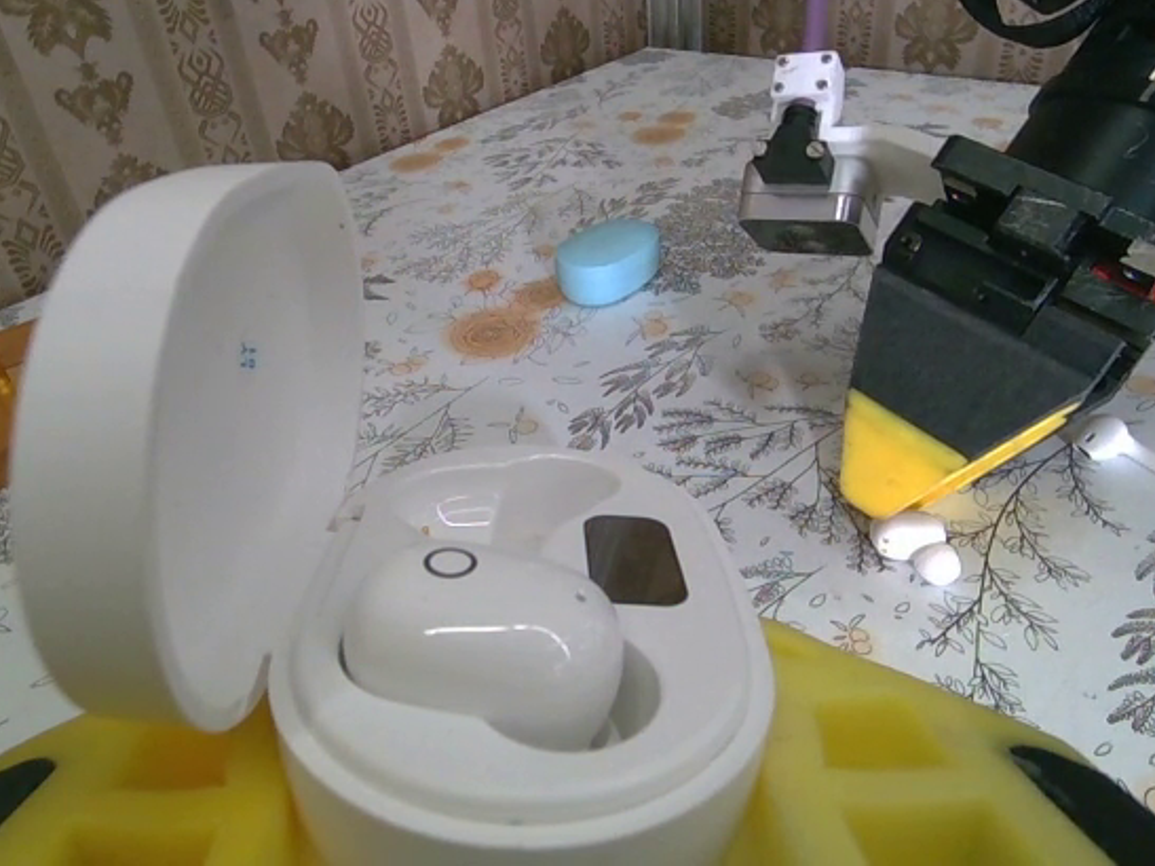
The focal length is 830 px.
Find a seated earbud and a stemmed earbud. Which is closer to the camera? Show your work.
Seated earbud: pixel (482, 651), depth: about 5.7 cm
Stemmed earbud: pixel (1124, 448), depth: about 27.9 cm
Depths: 5.7 < 27.9
Closer to the camera: seated earbud
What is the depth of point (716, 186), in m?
0.517
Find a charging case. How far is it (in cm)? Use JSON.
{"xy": [676, 698], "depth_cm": 5.8}
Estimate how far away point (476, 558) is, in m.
0.064
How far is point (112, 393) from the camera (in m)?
0.044
